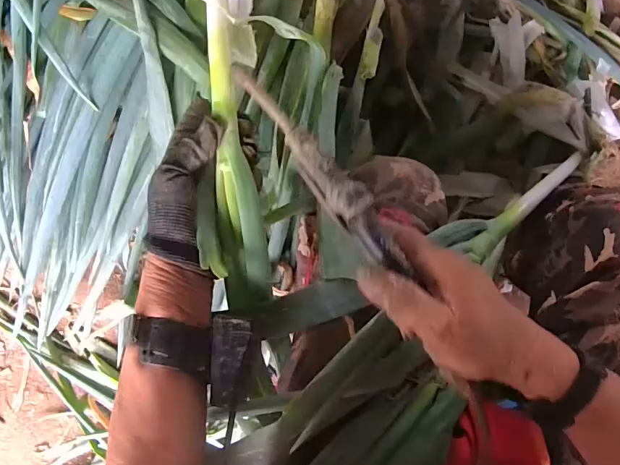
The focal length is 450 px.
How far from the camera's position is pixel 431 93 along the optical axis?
0.67 meters

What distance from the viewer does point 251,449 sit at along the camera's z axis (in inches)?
12.15

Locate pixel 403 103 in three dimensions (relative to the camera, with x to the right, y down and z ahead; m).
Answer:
(0.150, -0.208, 0.687)

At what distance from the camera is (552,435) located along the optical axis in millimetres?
296

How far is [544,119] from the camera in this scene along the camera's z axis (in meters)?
0.62

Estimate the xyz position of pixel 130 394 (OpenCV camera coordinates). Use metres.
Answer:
(-0.131, 0.117, 0.292)

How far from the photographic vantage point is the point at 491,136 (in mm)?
641

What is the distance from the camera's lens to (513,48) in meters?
0.62

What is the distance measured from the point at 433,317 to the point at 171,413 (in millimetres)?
194

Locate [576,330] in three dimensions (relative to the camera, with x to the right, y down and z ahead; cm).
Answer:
(22.7, 7.9, 32.2)

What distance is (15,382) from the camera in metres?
0.75

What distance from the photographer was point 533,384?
23.6 cm

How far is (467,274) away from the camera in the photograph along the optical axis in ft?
0.84
